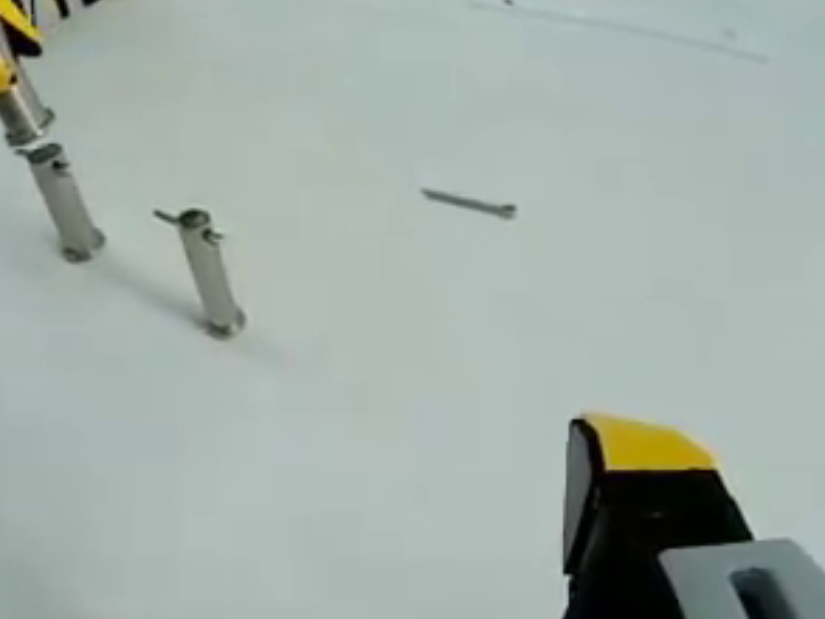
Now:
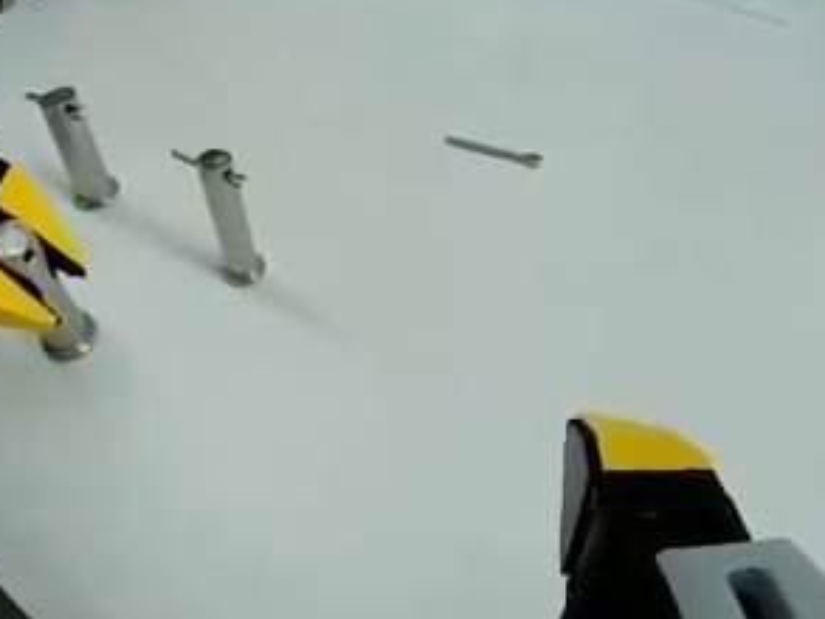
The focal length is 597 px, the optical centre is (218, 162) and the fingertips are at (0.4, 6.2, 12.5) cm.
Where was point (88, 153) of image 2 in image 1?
[75, 207]
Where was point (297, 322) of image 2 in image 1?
[280, 371]
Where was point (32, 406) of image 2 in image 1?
[18, 446]
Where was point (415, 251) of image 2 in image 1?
[394, 301]
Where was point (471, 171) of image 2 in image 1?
[452, 219]
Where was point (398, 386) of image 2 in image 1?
[377, 431]
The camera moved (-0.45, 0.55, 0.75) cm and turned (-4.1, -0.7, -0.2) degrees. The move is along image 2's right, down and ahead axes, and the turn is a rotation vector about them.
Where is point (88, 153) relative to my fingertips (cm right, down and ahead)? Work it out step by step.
Match in image 1: (75, 207)
Lens distortion: too large to triangulate
Estimated depth ≈ 29.8 cm
Right of the camera = (x - centre x) · depth / focal length = (88 - 218) · 29.8 / 597 = -6.5 cm
Down from the camera = (y - centre y) · depth / focal length = (153 - 162) · 29.8 / 597 = -0.4 cm
Offset = (right, down, depth) - fingertips = (-6.5, -0.4, 29.8) - (0.4, 6.2, 12.5) = (-6.9, -6.6, 17.3) cm
Would closing now pinch that exact spot? no
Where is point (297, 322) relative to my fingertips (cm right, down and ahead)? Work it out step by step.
Match in image 1: (280, 371)
Lens distortion: too large to triangulate
Estimated depth ≈ 23.0 cm
Right of the camera = (x - centre x) · depth / focal length = (297 - 218) · 23.0 / 597 = 3.0 cm
Down from the camera = (y - centre y) · depth / focal length = (322 - 162) · 23.0 / 597 = 6.2 cm
Offset = (right, down, depth) - fingertips = (3.0, 6.2, 23.0) - (0.4, 6.2, 12.5) = (2.6, 0.0, 10.5) cm
Would closing now pinch that exact spot? no
